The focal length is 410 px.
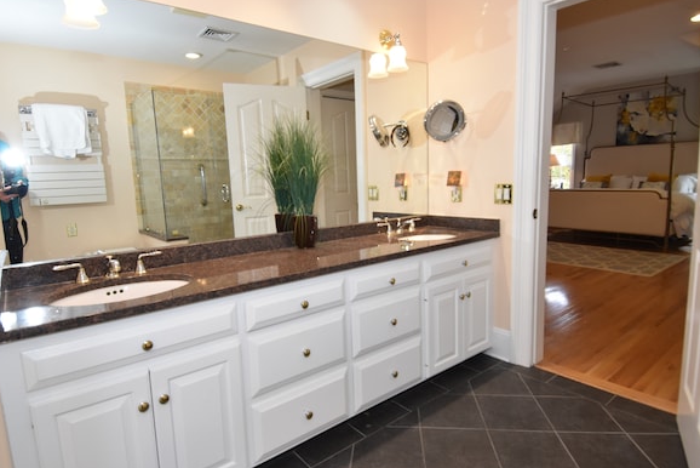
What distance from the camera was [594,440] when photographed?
1.77 meters

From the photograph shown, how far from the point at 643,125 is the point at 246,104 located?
26.0 ft

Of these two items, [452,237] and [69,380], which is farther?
[452,237]

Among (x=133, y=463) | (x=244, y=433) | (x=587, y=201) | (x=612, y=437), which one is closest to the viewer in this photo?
(x=133, y=463)

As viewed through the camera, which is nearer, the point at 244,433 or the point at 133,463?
the point at 133,463

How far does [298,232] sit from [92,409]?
1.15 meters

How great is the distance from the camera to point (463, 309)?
2287mm

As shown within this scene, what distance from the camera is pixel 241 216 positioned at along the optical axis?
80.1 inches

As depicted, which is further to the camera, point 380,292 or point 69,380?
point 380,292

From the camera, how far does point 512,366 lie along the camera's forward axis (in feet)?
8.02

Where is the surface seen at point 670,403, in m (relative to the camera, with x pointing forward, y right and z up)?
(2.02, 1.58, -0.83)

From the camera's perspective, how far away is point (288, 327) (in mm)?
1549

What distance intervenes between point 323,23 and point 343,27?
139mm

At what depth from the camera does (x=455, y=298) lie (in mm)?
2226

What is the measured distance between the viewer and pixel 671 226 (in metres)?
5.51

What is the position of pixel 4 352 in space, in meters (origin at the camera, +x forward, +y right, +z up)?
(1.04, -0.88, -0.30)

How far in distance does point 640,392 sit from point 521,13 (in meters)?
2.10

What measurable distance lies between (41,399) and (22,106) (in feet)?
3.26

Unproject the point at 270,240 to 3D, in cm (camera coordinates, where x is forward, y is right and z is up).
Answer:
(210, -41, -3)

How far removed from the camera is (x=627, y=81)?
7.23m

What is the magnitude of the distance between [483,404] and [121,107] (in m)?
2.14

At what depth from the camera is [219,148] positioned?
1.96 meters

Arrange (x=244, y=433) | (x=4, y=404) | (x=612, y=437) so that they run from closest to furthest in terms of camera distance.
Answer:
(x=4, y=404)
(x=244, y=433)
(x=612, y=437)
